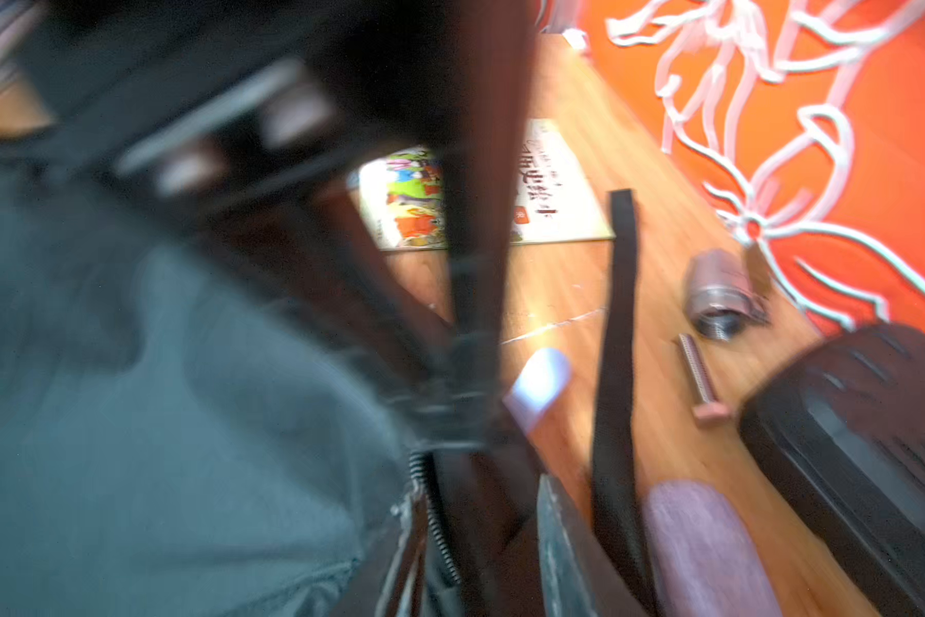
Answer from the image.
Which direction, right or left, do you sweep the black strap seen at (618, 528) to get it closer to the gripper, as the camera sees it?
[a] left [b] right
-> a
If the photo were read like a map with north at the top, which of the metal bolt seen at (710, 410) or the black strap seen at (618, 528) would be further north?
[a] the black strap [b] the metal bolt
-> b
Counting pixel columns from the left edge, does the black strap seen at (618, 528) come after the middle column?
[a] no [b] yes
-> b
